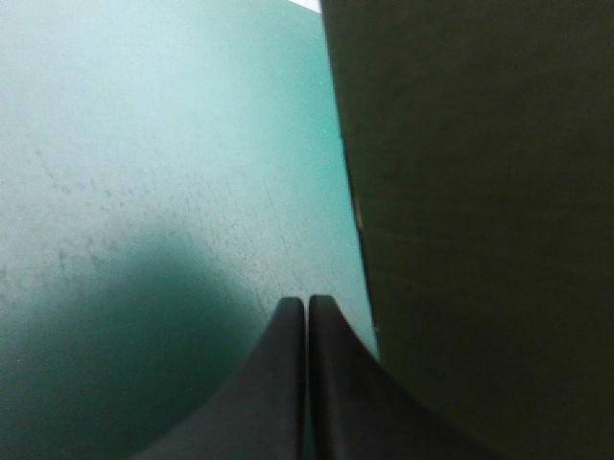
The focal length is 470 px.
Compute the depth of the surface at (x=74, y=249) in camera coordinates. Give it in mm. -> 310 mm
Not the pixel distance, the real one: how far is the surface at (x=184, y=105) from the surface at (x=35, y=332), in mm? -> 243 mm
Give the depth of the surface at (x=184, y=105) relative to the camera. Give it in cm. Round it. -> 45 cm
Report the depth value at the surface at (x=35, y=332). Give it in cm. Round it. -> 27 cm
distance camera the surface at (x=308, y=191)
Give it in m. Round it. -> 0.52 m
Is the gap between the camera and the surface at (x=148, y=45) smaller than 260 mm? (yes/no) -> no
